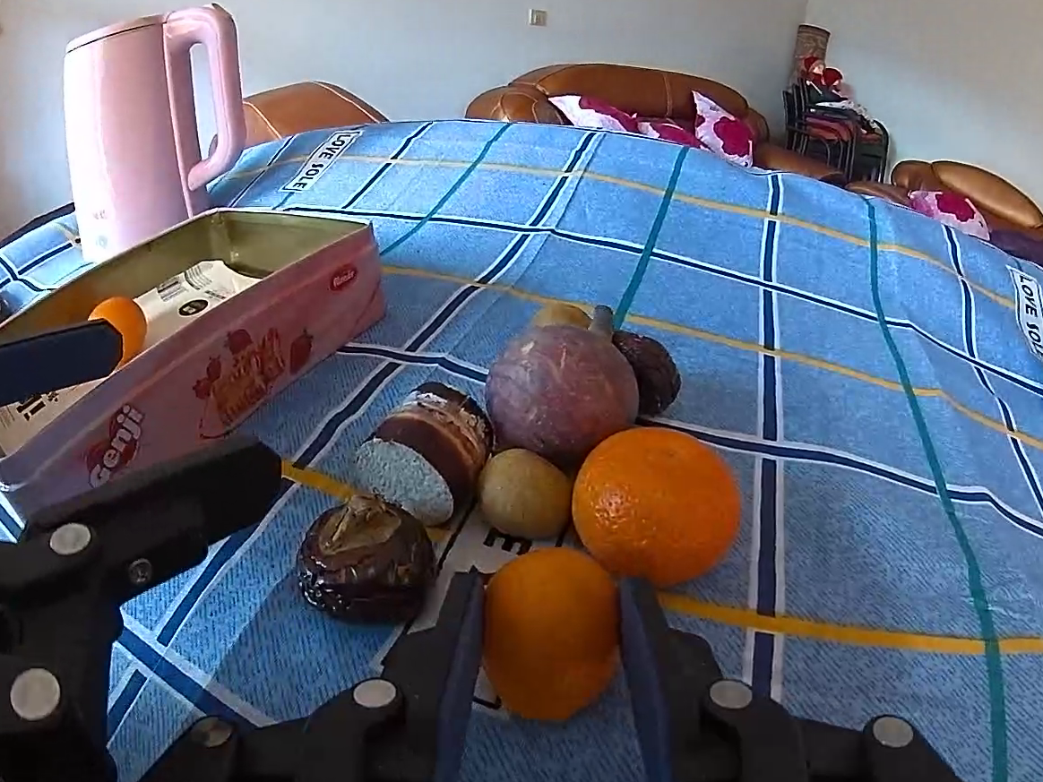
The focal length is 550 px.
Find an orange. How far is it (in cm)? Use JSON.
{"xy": [656, 499], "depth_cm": 13.7}
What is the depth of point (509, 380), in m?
0.161
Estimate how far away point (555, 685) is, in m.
0.109
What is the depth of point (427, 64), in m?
2.015
